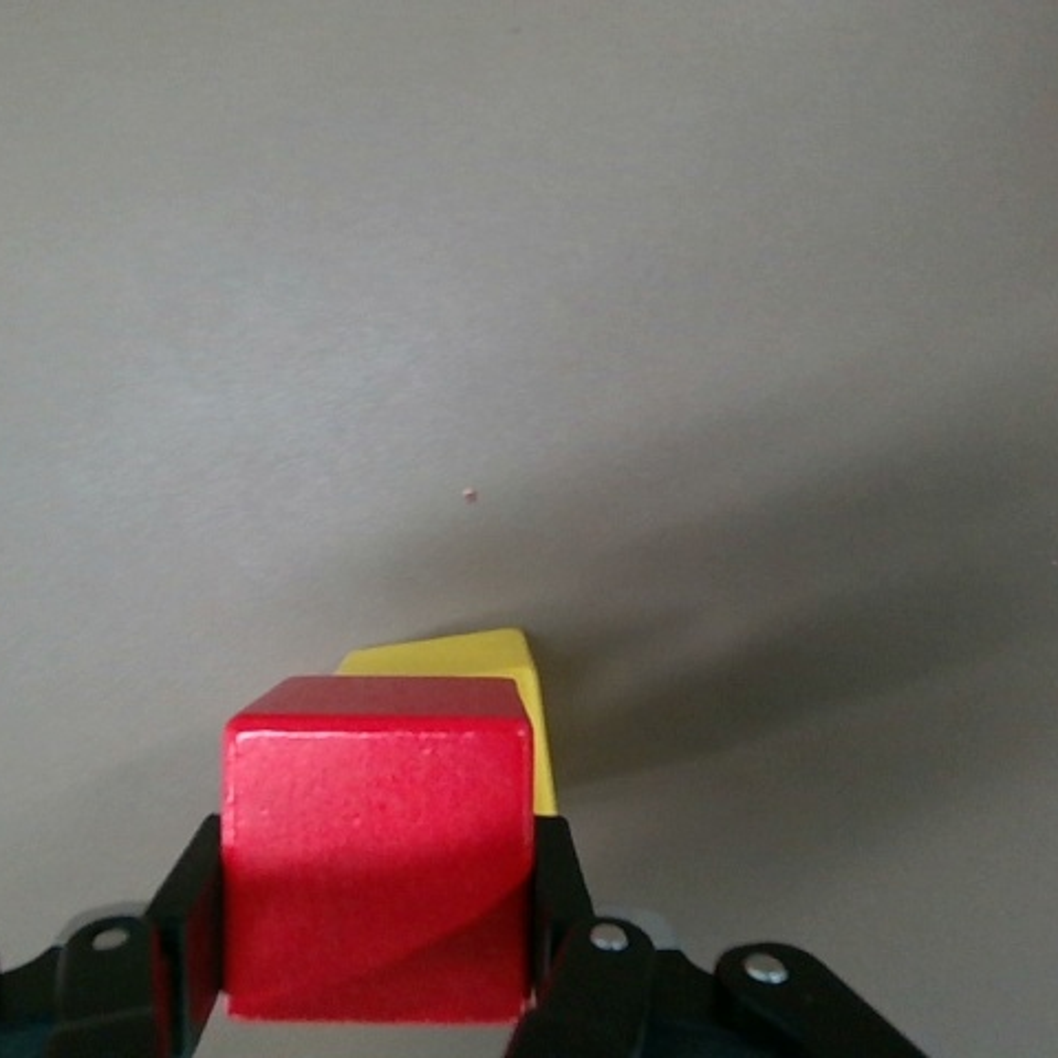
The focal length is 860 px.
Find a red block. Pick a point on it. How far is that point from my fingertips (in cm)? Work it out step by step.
Where the fingertips would meet: at (383, 861), depth ≈ 16.4 cm
Red block: at (375, 849), depth ≈ 13.3 cm
Forward = object depth - fingertip depth = 13.3 - 16.4 = -3.1 cm
Right of the fingertips ≈ 0.1 cm
Down from the fingertips ≈ -1.4 cm
Distance = √(forward² + right² + down²) = √((-3.1)² + 0.1² + (-1.4)²) = 3.4 cm
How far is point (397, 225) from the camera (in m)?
0.228
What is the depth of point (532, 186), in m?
0.226
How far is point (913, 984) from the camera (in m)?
0.245
